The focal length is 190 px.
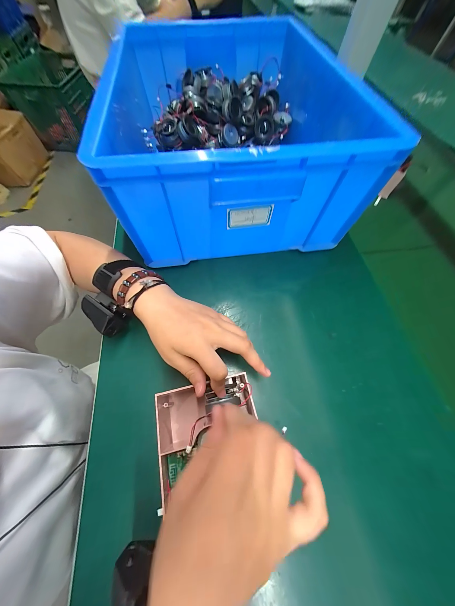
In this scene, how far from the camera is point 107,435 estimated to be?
24.4 centimetres

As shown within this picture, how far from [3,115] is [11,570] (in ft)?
8.34

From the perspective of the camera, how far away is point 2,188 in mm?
1444

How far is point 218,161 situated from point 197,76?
43.6 cm

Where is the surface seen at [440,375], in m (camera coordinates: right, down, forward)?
(0.411, 0.140, 0.372)

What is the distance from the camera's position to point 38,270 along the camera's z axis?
227mm

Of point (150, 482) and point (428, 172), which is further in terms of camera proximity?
point (428, 172)

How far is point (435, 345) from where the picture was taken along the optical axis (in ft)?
1.27

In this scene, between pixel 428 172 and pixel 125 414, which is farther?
pixel 428 172

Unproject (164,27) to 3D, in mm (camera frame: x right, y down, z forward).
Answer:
(-132, -578, 406)

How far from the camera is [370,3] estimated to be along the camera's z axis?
0.752 feet

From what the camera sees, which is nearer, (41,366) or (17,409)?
(17,409)

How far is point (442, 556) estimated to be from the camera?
0.619 ft

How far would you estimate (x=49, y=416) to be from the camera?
0.651 feet

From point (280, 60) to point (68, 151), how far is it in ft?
7.18

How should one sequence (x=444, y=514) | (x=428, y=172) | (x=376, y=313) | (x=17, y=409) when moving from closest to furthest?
(x=17, y=409), (x=444, y=514), (x=376, y=313), (x=428, y=172)

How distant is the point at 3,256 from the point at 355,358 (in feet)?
1.45

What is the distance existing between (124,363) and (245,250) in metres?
0.25

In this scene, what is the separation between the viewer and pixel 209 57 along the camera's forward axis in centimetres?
44.9

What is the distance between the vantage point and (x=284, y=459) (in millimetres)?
120

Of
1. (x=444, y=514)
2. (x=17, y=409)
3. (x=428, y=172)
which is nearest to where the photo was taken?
(x=17, y=409)

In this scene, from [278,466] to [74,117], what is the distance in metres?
2.72

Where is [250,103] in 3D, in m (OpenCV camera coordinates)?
(0.048, -0.417, 0.404)
